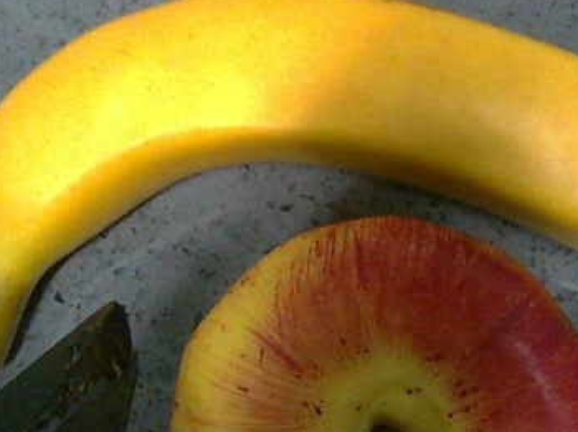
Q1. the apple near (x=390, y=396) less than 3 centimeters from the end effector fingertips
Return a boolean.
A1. true

